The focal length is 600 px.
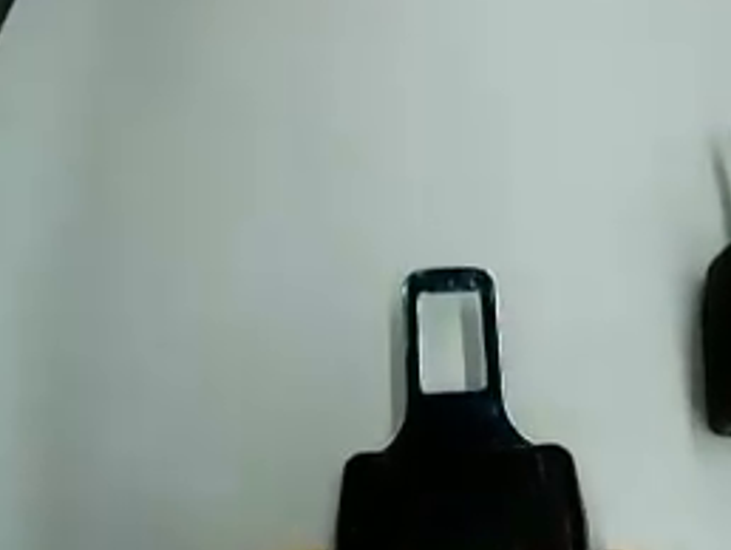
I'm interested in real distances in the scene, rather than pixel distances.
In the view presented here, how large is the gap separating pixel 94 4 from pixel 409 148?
152mm

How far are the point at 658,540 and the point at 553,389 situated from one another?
45 mm

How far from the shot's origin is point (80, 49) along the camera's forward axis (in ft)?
0.660

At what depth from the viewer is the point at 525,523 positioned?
0.351ft

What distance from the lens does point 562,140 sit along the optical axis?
16.2cm

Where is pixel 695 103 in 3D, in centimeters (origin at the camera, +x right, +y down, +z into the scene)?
(10.2, -5.6, 16.4)

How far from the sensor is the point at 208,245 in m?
0.161

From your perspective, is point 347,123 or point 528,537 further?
point 347,123

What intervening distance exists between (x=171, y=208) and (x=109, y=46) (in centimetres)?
8.3

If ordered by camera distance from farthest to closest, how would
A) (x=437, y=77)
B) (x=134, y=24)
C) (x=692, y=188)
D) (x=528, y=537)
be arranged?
(x=134, y=24), (x=437, y=77), (x=692, y=188), (x=528, y=537)

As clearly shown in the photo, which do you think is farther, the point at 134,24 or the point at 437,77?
the point at 134,24

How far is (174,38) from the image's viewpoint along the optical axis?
195 millimetres

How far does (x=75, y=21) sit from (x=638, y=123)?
0.213 meters

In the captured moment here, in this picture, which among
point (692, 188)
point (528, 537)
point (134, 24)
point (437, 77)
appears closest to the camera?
point (528, 537)

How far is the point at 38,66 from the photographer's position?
7.94 inches

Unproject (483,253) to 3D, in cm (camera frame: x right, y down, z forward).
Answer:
(3.0, -0.6, 15.1)

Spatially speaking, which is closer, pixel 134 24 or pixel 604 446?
pixel 604 446

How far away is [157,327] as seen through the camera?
154mm

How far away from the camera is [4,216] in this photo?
0.175 m

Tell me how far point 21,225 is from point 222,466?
0.344ft

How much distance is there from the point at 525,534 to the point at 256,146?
12.6cm

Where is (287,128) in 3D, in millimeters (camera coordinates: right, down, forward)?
(-23, -43, 173)

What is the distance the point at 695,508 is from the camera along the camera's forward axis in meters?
0.120
